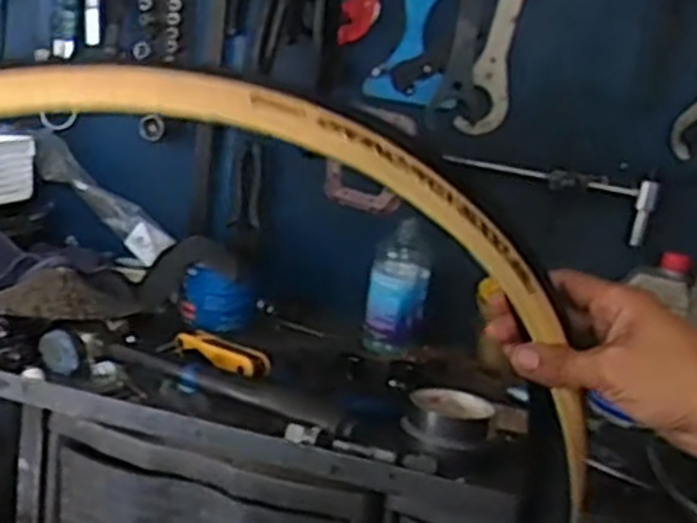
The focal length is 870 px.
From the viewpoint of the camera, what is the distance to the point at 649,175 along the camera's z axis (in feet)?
3.644

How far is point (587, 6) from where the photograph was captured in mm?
1085

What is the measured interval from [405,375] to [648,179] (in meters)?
0.392

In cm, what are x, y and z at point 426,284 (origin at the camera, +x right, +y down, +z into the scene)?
(9.9, 2.9, 114.3)

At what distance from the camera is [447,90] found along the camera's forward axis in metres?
1.114

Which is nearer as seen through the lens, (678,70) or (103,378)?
(103,378)

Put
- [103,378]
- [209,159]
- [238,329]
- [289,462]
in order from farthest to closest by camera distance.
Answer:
[209,159] > [238,329] > [103,378] > [289,462]

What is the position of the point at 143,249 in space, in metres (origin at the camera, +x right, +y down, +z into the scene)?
(-0.287, -0.017, 1.190)

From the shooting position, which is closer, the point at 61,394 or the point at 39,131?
the point at 61,394

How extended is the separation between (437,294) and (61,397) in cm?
50.6

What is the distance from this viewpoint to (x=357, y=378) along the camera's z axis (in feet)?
3.366

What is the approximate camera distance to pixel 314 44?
901 mm

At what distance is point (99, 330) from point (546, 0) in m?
0.671

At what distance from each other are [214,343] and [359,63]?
0.414 m

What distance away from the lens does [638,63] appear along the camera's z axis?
1092 millimetres

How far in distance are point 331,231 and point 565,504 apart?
599 mm

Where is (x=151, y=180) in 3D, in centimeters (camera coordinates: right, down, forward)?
(-28.0, -11.4, 120.9)

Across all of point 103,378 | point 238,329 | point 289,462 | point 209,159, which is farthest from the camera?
point 209,159

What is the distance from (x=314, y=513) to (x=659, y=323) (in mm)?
407

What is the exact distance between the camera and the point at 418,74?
44.22 inches

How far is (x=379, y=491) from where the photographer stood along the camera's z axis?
0.787 m

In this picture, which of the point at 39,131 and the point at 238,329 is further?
the point at 39,131

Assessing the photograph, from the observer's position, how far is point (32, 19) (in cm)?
121.6
